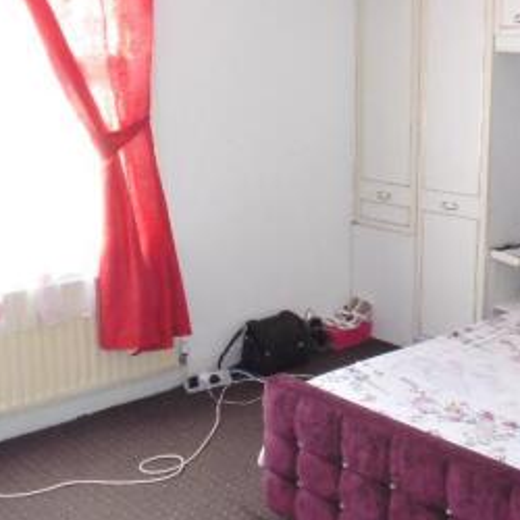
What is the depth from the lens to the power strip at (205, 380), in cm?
410.6
